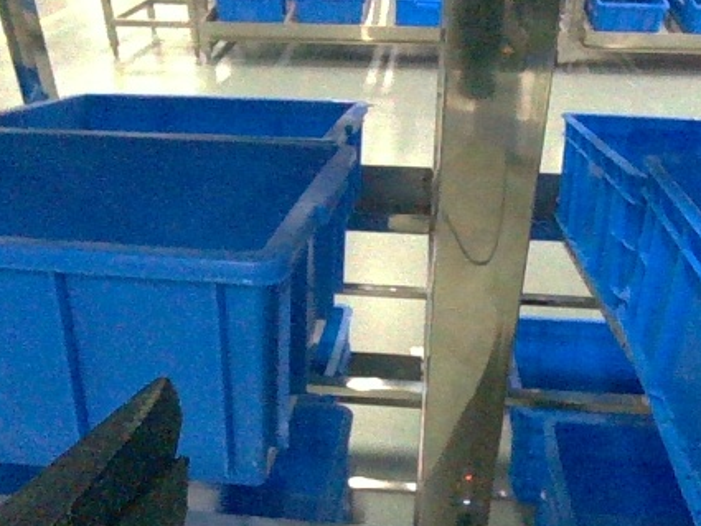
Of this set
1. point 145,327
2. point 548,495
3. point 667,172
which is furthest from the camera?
point 548,495

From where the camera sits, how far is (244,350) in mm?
419

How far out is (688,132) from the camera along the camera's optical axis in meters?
0.989

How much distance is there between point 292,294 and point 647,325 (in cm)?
30.6

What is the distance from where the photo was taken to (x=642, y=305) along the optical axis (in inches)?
22.47

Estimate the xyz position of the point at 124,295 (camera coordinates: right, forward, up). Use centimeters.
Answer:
(-13.4, 41.1, -1.9)

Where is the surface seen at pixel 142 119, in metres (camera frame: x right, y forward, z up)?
(-0.329, 1.079, 0.229)

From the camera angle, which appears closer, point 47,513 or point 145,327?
point 47,513

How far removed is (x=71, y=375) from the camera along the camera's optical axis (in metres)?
0.439

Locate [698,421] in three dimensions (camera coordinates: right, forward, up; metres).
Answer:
(0.231, 0.431, -0.106)

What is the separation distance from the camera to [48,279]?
40.9 centimetres

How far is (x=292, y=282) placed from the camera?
0.478m

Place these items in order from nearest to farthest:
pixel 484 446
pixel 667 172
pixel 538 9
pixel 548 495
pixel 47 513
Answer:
1. pixel 47 513
2. pixel 538 9
3. pixel 484 446
4. pixel 667 172
5. pixel 548 495

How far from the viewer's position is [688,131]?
0.983 metres

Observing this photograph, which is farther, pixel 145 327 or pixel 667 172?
pixel 667 172

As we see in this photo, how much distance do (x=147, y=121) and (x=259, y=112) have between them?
18.7 cm

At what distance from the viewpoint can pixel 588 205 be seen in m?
0.814

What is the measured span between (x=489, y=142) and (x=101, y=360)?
306 mm

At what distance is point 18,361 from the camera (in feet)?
1.472

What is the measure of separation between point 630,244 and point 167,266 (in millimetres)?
444

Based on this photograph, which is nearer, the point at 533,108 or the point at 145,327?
the point at 533,108

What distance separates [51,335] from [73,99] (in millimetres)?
732

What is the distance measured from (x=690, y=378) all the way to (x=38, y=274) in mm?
431
